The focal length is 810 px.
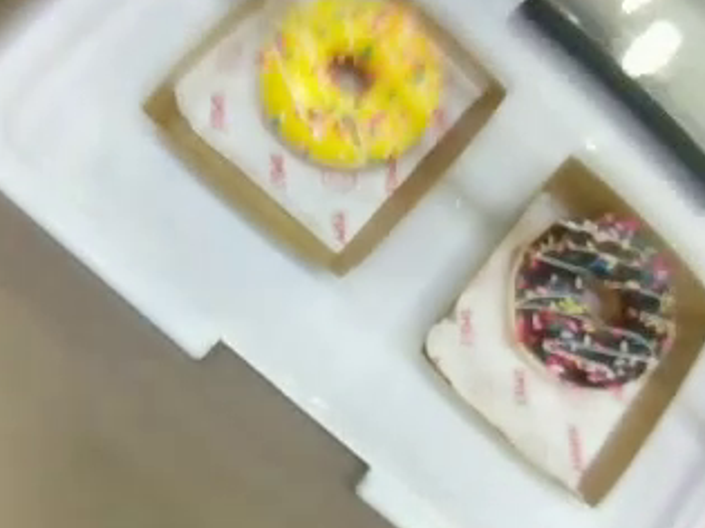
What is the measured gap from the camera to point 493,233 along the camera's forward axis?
436mm

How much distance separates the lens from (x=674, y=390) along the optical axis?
42.1 cm

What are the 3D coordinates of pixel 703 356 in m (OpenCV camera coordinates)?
(0.201, 0.050, 0.434)

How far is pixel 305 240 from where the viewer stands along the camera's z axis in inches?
16.04

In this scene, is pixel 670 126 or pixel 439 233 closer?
pixel 670 126

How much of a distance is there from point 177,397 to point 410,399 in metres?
0.118

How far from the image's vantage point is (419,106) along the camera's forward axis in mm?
411

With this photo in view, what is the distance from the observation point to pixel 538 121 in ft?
1.487

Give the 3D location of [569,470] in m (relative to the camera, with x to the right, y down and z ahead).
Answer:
(0.119, 0.111, 0.423)

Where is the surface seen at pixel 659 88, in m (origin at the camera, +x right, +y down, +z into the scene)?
(0.100, -0.059, 0.251)

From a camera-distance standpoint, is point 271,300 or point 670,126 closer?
point 670,126

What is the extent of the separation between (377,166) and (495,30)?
0.378 feet

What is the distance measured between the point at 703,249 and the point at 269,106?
10.59 inches

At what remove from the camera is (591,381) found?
40.6 cm

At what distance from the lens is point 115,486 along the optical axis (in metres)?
0.380

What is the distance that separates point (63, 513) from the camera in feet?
1.222

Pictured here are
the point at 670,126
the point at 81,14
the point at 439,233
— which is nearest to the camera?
the point at 670,126

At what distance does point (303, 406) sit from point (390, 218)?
105 millimetres

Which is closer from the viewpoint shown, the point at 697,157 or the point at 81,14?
the point at 697,157

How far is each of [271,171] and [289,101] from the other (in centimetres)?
4.0

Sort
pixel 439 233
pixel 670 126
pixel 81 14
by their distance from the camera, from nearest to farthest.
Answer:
pixel 670 126, pixel 81 14, pixel 439 233

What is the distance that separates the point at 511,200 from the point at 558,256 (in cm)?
4.9

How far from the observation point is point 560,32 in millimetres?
243
